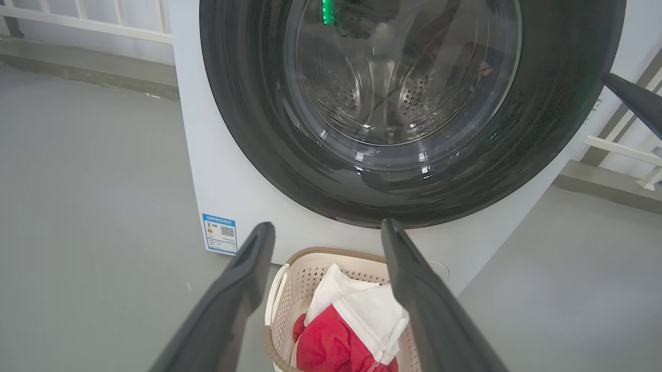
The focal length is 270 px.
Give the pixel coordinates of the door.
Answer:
[243, 100]

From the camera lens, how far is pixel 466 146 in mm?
411

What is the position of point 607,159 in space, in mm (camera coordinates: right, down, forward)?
(1289, -125, 1167)

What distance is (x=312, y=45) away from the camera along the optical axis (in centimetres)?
35.9

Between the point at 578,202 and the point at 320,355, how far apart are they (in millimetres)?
1435

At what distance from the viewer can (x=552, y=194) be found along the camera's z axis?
1.191 metres

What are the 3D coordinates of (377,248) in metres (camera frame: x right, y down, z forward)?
(0.091, 0.125, 0.521)

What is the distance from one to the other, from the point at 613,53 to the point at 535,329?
65.9 cm

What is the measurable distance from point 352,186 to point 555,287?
78.8 centimetres

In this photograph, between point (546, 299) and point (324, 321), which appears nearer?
point (324, 321)

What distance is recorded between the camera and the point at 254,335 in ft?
1.468

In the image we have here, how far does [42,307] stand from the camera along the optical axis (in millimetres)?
421

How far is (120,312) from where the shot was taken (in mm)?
445

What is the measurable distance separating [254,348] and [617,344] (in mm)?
962

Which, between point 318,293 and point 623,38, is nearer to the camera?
point 623,38

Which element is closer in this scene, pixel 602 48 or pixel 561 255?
pixel 602 48

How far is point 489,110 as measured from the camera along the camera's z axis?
0.382m

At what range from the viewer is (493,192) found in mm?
400
